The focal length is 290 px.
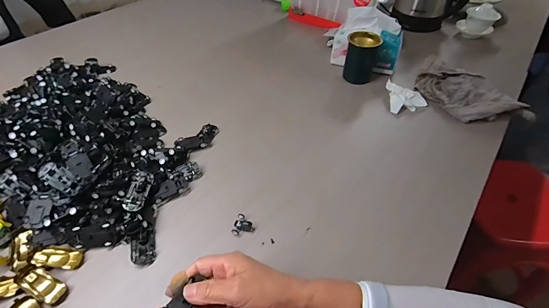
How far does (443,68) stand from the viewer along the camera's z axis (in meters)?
0.693

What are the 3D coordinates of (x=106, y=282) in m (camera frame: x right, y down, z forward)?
(-0.228, 0.175, 0.400)

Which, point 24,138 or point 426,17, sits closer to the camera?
point 24,138

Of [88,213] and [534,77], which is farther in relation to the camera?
[534,77]

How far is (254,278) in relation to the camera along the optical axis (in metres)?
0.295

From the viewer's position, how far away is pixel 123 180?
1.544 feet

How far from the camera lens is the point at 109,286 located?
1.301 feet

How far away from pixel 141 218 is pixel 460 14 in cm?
100.7

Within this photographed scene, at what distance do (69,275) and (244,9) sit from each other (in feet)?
3.320

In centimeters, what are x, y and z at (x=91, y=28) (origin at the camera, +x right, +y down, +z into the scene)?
(-66.2, -45.6, 106.7)

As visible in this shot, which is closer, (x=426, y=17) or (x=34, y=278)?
(x=34, y=278)

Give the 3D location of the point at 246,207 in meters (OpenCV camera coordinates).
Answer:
(-0.045, 0.086, 0.472)

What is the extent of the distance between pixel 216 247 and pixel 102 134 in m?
0.292

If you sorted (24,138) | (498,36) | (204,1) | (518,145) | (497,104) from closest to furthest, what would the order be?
1. (24,138)
2. (497,104)
3. (498,36)
4. (518,145)
5. (204,1)

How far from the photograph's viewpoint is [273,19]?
1031 millimetres

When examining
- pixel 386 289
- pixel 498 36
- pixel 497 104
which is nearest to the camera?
pixel 386 289

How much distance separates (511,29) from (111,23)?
1324 mm

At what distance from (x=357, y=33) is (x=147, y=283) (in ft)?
2.139

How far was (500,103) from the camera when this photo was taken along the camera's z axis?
604mm

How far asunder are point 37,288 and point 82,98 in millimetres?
360

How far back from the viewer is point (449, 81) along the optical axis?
0.666m

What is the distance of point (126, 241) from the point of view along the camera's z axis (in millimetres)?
430

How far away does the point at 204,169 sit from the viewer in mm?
529
